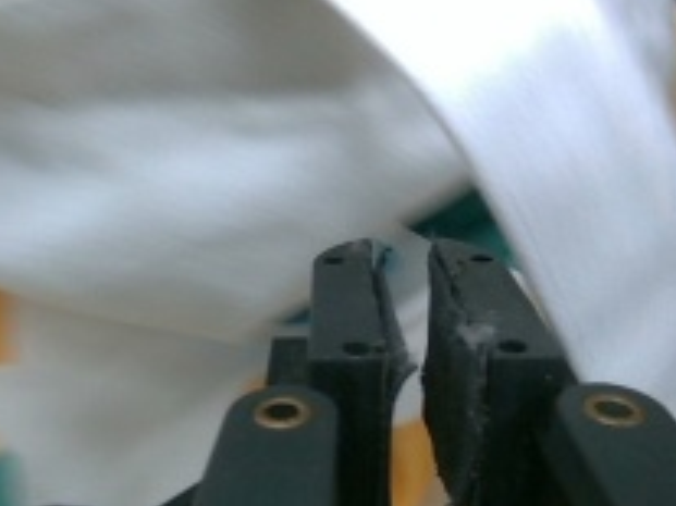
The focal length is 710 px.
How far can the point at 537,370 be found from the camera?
0.076 m

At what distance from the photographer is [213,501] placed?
0.059 m

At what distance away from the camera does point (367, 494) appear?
0.267ft

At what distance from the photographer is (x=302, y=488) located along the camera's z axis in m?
0.061

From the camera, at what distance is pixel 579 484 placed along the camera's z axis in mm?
65

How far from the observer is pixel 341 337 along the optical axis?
0.083m

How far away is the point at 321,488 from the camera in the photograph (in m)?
0.061

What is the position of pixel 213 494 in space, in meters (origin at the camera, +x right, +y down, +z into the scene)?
(-0.010, 0.020, 0.060)

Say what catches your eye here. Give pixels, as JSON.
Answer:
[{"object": "handle strap", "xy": [566, 151]}]

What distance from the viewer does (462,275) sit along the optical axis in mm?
96
